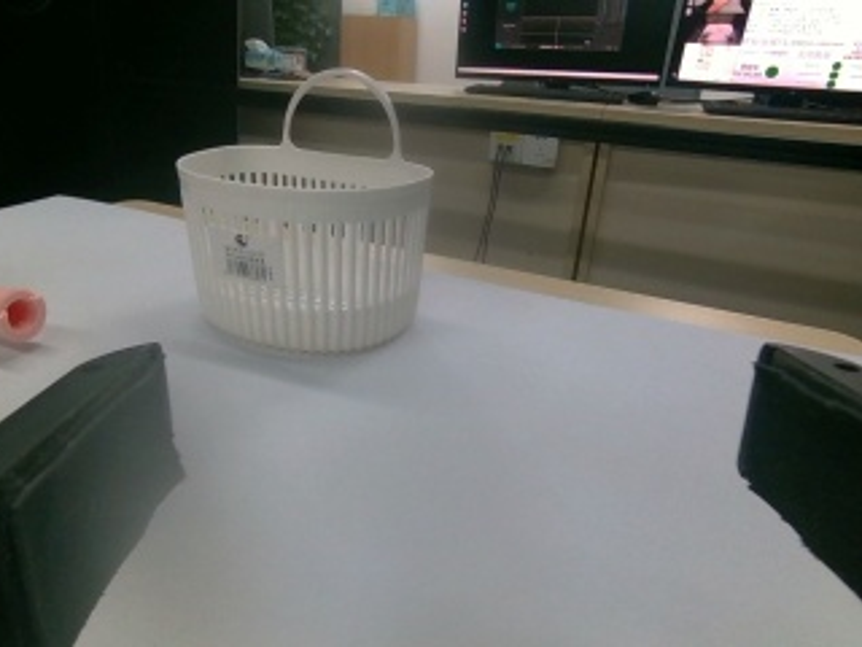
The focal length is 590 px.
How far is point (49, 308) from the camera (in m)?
0.40
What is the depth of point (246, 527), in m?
0.23
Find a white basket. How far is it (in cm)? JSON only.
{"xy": [308, 219], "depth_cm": 30.9}
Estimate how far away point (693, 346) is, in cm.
38.1
